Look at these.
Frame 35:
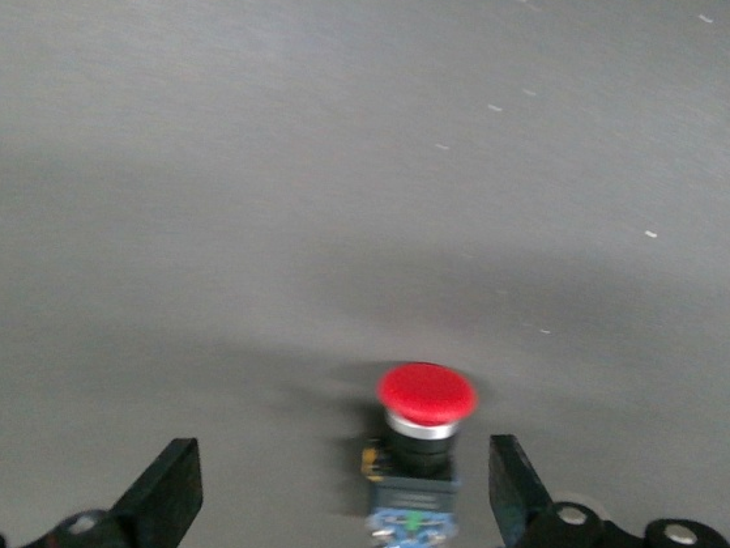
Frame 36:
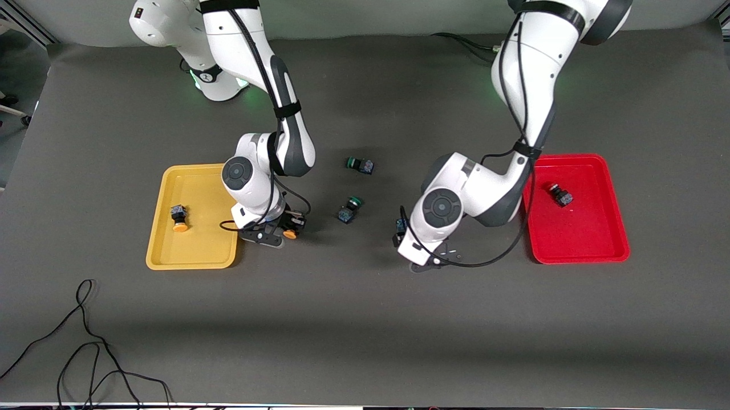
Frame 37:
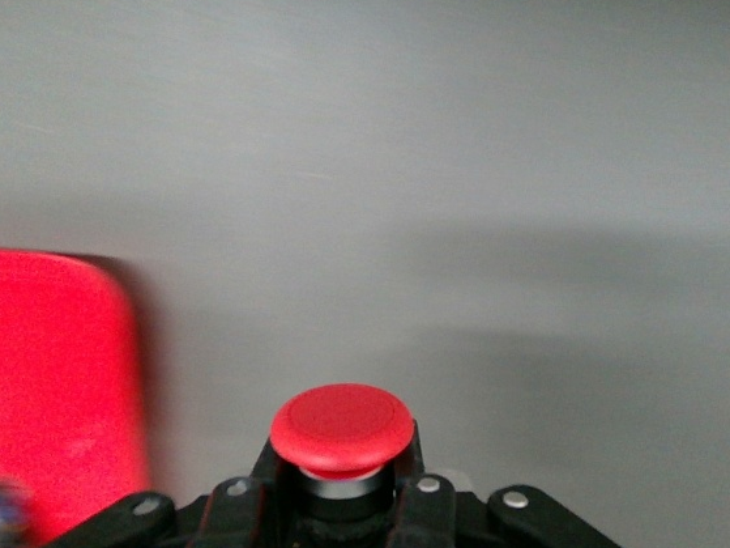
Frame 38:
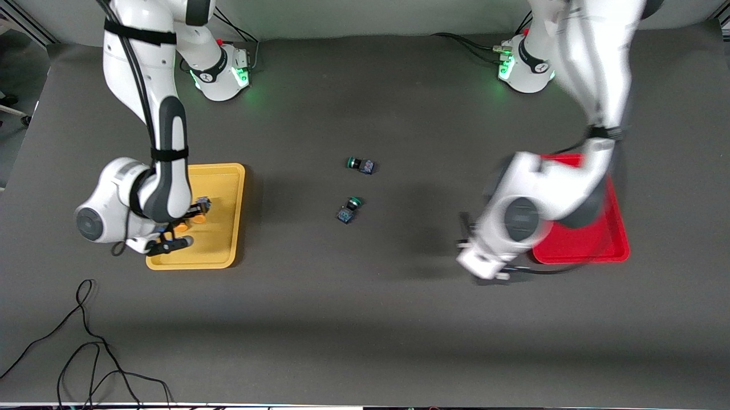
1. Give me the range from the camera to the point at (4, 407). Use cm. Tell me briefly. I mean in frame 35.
Roughly 23.6 cm from the viewpoint.
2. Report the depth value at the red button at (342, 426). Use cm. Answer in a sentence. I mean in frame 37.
I'd say 13.5 cm.
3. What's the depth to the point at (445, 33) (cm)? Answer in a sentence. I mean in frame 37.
It's about 26.2 cm away.
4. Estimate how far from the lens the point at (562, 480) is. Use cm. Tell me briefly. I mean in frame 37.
About 31.8 cm.
